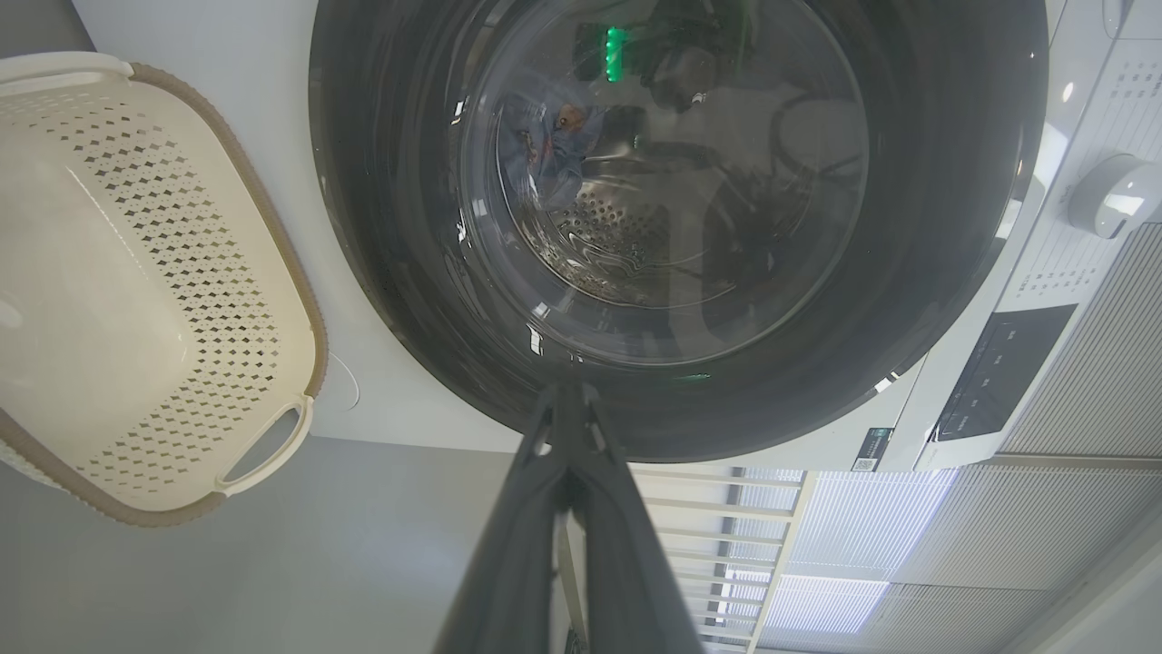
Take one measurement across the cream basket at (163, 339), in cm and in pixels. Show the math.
Physical size ≈ 30.4 cm
Edge pixels: (163, 73), (163, 524)
Apparent size = 524 - 73 = 451 px
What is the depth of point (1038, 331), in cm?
32.4
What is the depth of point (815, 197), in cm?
31.2
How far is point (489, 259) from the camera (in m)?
0.369
